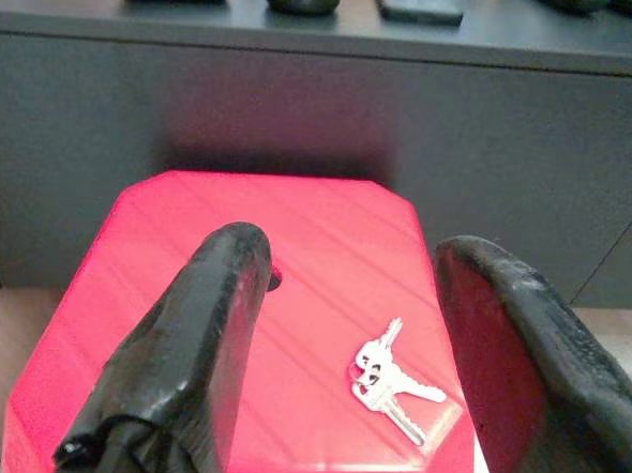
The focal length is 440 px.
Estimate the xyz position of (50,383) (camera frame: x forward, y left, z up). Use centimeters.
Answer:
(24.4, 14.9, -8.3)

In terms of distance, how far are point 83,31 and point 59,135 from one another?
112mm

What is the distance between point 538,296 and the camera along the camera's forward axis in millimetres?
68

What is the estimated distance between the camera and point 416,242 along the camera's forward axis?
0.350 metres

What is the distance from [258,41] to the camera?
36.1 centimetres

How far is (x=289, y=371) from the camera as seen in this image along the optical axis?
10.13 inches

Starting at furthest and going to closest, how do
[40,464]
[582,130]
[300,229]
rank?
[582,130], [300,229], [40,464]

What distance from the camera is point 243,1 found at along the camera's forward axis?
0.394 meters

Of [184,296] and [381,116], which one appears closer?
[184,296]

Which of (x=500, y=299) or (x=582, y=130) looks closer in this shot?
(x=500, y=299)

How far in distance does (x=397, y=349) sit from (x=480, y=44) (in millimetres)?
267

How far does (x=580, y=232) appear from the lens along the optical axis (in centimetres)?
52.5

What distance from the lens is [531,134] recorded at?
1.392ft

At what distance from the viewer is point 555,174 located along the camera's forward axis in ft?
1.511

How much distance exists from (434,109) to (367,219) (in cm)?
13.0

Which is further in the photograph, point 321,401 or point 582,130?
point 582,130

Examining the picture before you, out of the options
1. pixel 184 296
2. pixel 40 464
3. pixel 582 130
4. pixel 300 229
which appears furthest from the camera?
pixel 582 130

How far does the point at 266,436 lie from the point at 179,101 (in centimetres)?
29.8

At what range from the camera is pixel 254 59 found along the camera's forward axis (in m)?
0.370

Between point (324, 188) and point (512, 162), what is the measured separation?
0.677ft

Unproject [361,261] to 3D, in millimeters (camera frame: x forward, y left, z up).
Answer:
(328, -34, -19)

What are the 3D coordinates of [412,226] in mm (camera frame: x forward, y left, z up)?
(366, -81, 9)

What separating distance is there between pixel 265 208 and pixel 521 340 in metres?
0.315
